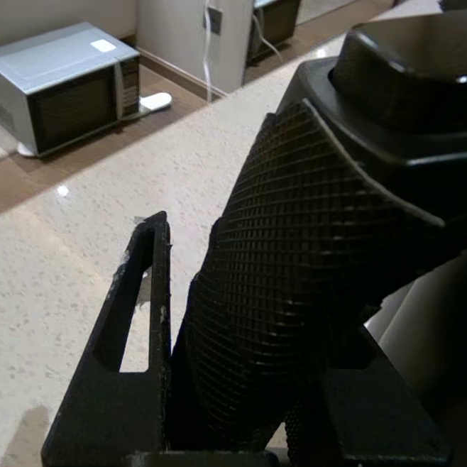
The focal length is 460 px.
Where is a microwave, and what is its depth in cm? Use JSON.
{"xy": [62, 76], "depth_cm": 148.5}
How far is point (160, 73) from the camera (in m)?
2.01
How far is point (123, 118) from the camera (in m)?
1.73
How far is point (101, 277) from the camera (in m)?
0.31
